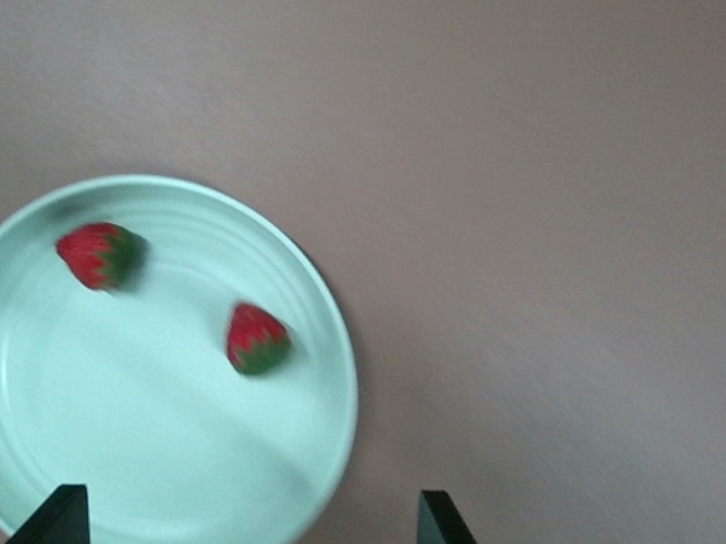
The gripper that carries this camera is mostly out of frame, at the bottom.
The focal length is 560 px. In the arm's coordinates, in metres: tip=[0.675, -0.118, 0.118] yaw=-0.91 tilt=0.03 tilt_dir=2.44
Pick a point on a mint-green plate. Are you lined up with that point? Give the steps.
Mint-green plate: at (25, 389)
Where the gripper would land: (276, 410)
Offset right in the image ≈ -0.128 m
Offset up in the image ≈ 0.012 m
Image right, in the arm's axes = (cos(yaw), sin(yaw)) = (cos(-0.91), sin(-0.91)) = (0.614, -0.790)
Image up, in the arm's axes = (-sin(yaw), cos(yaw)) = (0.790, 0.614)
Move = offset right × image right + offset up × image up = -0.128 × (0.614, -0.790) + 0.012 × (0.790, 0.614) = (-0.069, 0.108) m
Target = tip + move = (0.675, -0.118) + (-0.069, 0.108) = (0.606, -0.010) m
Length of the move = √((-0.069)² + 0.108²) = 0.128 m
Lined up (within 0.02 m)? 0.128 ≥ 0.02, so no
